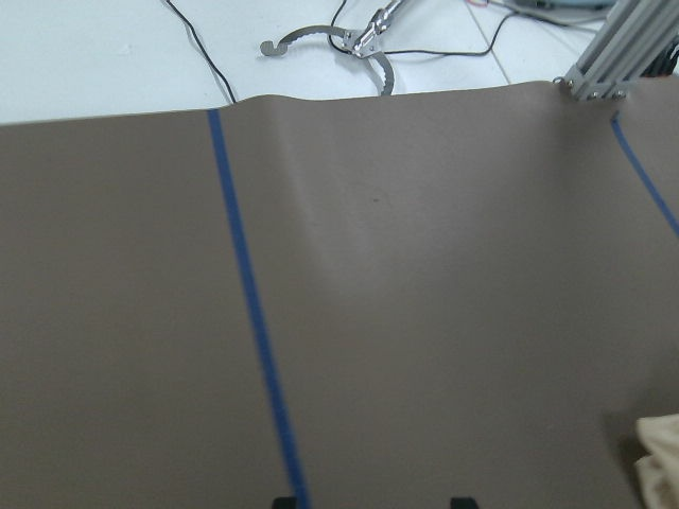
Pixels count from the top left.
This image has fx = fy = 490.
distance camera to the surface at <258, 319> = 0.359 m.
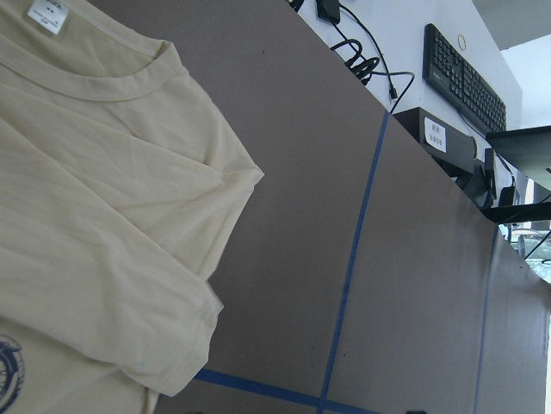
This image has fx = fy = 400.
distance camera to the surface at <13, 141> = 0.264 m.
